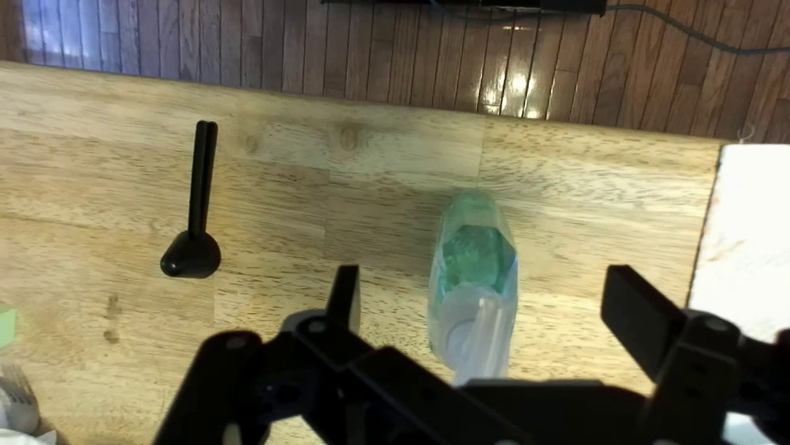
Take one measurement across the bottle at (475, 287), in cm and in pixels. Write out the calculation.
Physical size ≈ 3.7 cm
Endpoints: (429, 285), (518, 290)
Size in the image = sqrt((518 - 429)^2 + (290 - 285)^2) = 89 px
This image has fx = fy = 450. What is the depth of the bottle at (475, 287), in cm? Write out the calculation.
Distance from the camera = focal length * physical size / size in the image = 450 * 3.7 / 89 = 18.7 cm
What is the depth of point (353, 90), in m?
1.179
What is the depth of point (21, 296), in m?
0.363
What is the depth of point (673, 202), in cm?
27.8
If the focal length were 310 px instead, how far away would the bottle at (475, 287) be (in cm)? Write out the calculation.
Distance from the camera = focal length * physical size / size in the image = 310 * 3.7 / 89 = 12.9 cm
